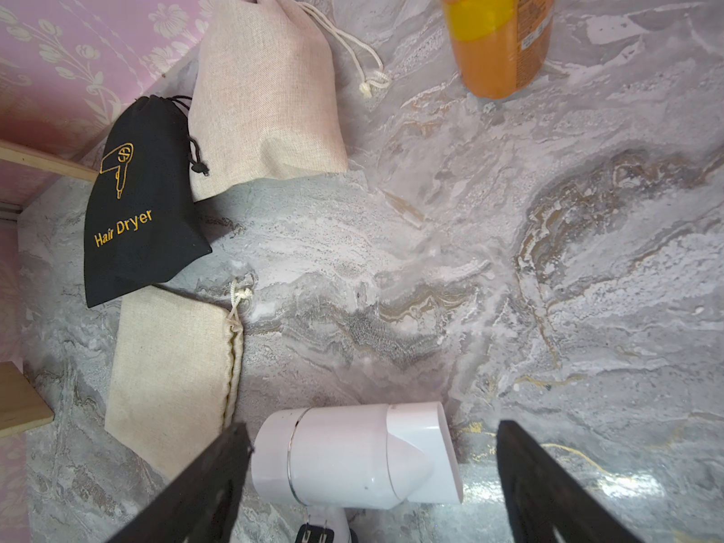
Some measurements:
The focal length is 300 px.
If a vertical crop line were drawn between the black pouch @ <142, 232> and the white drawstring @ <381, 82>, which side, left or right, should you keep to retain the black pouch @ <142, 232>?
left
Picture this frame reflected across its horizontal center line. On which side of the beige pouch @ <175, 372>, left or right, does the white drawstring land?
right
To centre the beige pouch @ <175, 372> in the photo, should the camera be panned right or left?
left
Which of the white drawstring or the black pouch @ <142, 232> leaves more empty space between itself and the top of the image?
the black pouch
